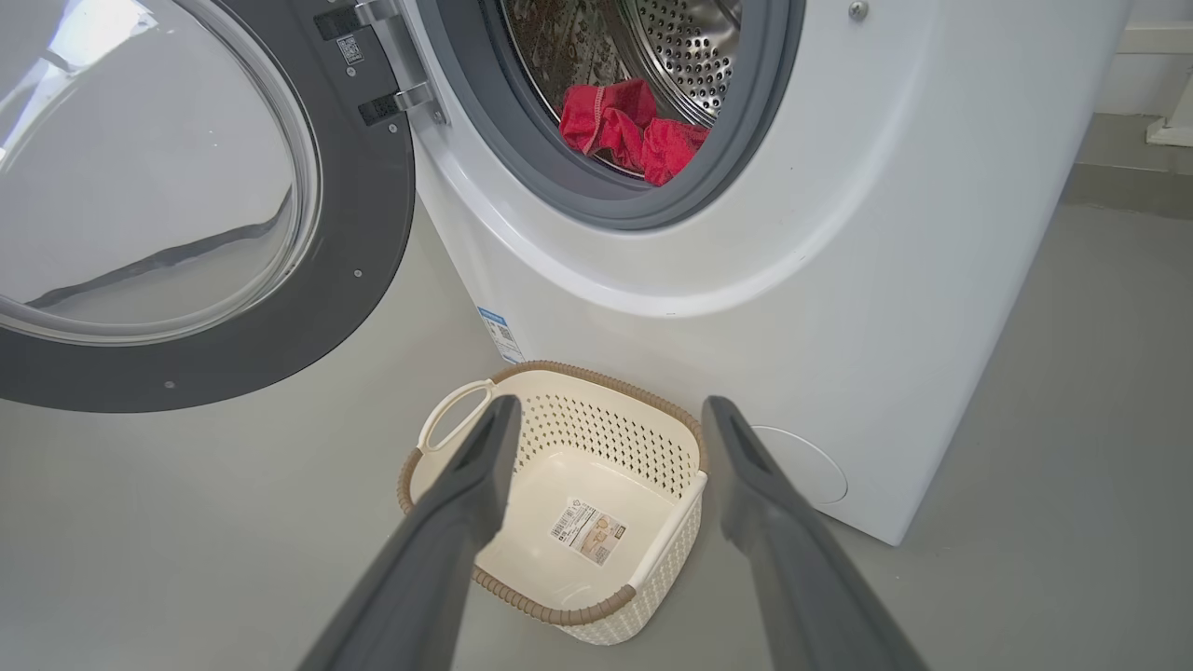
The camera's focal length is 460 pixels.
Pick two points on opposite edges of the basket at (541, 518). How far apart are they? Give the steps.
Physical size: about 22.4 cm
Edges: (501, 599), (611, 379)
Size in the image = sqrt((611 - 501)^2 + (599 - 379)^2) = 246 px
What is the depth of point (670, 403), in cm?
43.9
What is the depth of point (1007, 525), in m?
0.41
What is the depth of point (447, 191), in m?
0.51
